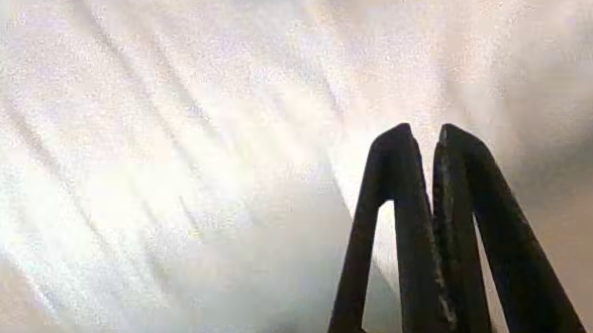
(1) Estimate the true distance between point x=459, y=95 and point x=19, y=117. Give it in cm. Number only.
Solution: 29.2
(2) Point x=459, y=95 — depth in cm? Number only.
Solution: 36.2
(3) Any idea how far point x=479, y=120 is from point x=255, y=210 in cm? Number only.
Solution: 15.1
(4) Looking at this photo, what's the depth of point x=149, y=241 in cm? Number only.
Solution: 43.1
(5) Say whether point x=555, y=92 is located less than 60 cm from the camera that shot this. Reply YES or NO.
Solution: YES
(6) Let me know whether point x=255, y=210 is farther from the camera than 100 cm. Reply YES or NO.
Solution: NO
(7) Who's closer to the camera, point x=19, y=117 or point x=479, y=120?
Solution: point x=479, y=120
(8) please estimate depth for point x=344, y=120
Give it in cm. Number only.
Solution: 40.2
